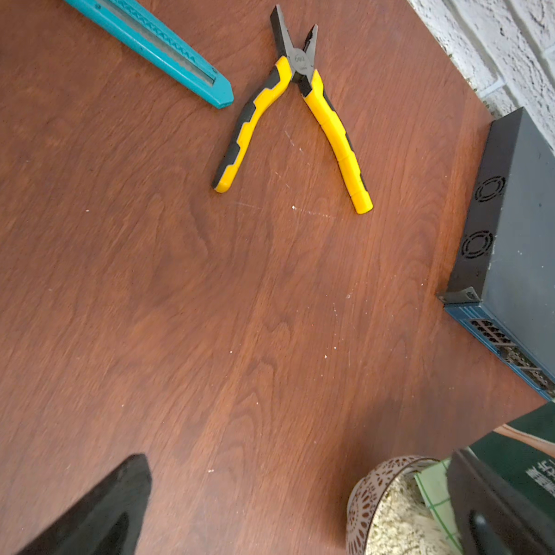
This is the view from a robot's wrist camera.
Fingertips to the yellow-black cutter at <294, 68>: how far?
about 276 mm

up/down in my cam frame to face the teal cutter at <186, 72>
up

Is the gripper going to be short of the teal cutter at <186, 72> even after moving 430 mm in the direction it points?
no

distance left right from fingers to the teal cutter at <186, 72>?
left by 81 mm

